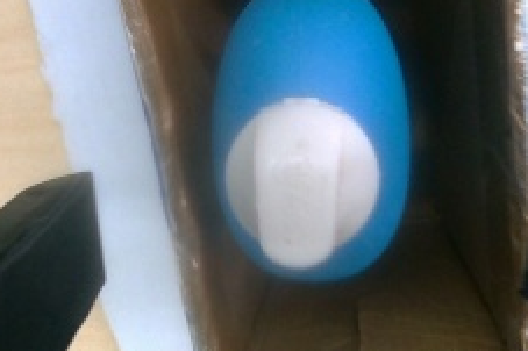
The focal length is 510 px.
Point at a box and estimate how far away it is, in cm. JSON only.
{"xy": [429, 317], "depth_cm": 16.6}
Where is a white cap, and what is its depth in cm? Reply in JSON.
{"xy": [301, 163], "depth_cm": 11.6}
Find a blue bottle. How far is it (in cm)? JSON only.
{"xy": [308, 115], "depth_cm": 11.7}
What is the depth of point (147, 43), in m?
0.135
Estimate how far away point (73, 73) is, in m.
0.318
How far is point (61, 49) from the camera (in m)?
0.317
